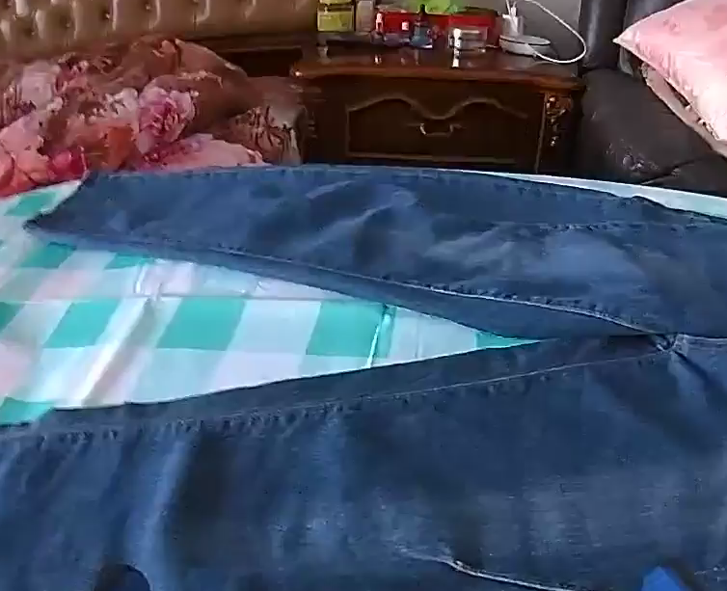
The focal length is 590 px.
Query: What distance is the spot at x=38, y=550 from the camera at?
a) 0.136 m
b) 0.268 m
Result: b
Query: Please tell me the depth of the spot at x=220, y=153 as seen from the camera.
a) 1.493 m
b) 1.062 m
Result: b
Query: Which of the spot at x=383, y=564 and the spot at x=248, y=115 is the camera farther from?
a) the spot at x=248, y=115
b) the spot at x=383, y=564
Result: a
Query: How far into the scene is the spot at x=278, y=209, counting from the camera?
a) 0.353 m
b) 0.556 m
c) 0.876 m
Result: b
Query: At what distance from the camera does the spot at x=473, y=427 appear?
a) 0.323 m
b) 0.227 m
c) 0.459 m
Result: a
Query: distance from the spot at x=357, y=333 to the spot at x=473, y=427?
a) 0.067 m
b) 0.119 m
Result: b
